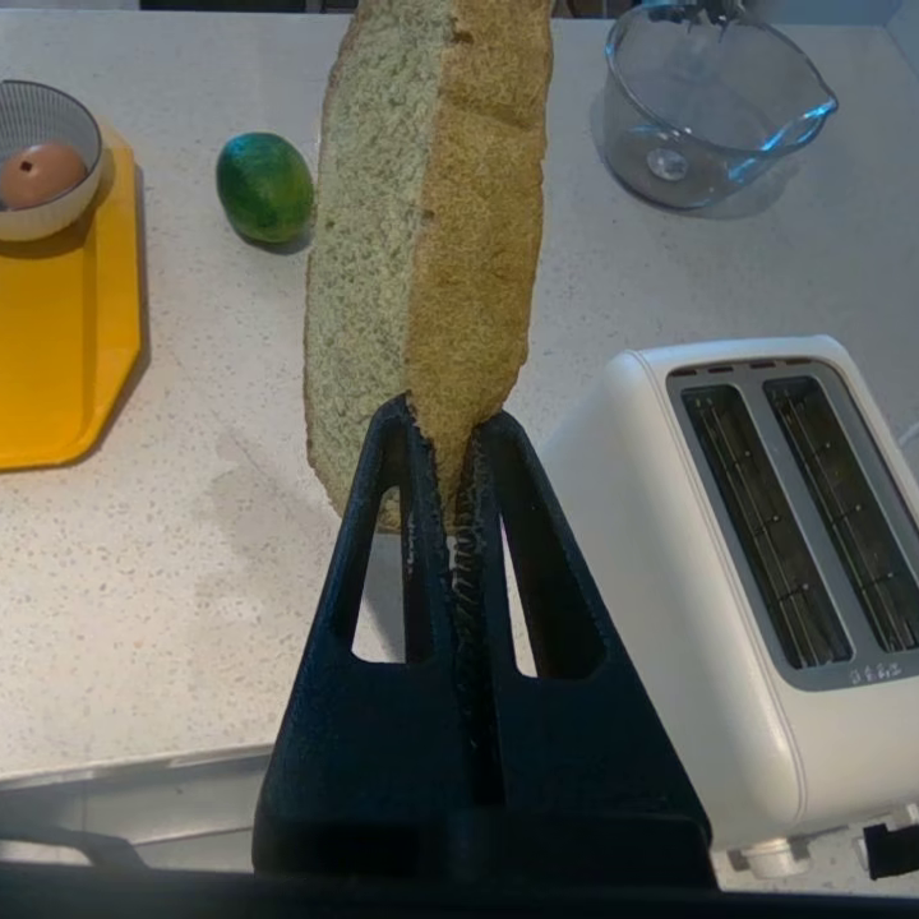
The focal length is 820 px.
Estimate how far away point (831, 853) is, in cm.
45.5
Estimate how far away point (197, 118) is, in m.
0.647
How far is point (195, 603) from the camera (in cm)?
47.5
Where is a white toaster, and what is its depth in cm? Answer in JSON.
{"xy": [781, 582], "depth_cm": 34.4}
